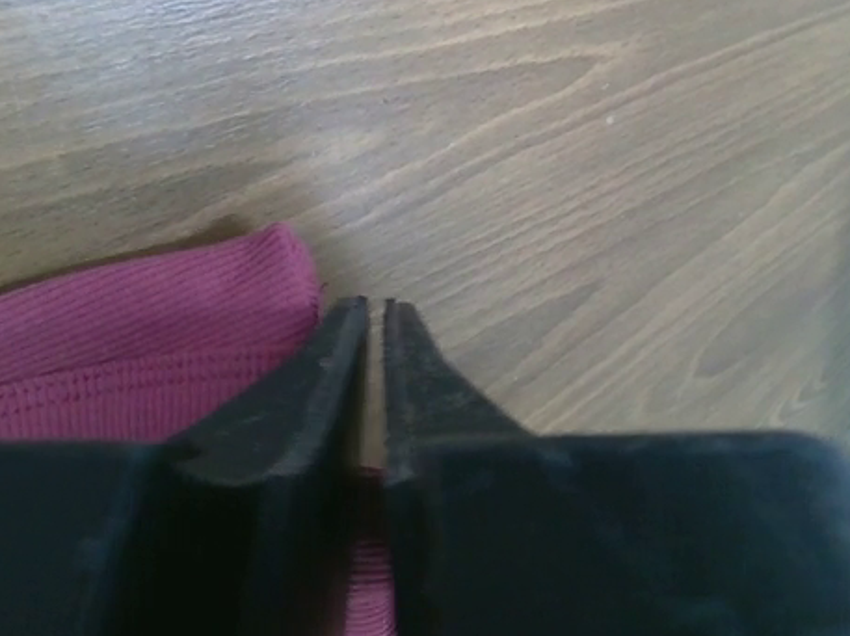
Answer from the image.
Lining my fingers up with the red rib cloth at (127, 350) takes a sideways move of 46 millimetres to the left.
